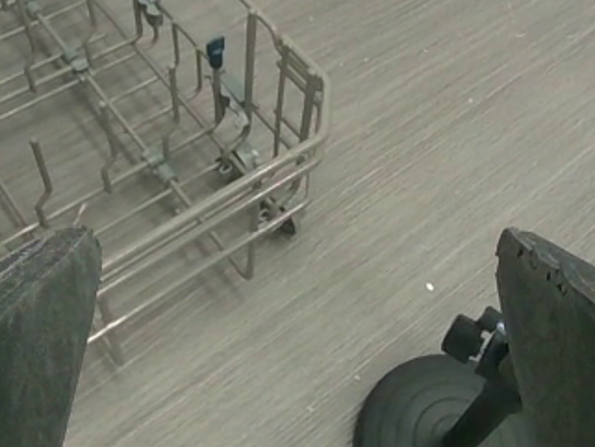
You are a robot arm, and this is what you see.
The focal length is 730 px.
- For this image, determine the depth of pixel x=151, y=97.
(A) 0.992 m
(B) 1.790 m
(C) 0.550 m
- (C)
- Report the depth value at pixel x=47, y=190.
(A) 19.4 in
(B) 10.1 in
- (A)
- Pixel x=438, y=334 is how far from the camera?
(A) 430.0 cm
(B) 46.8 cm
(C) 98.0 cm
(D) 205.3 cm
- (B)
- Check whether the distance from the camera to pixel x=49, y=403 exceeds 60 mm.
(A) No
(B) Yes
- (B)
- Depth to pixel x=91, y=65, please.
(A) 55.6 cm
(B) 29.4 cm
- (A)
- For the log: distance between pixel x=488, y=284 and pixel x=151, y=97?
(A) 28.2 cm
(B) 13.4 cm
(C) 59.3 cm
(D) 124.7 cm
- (A)
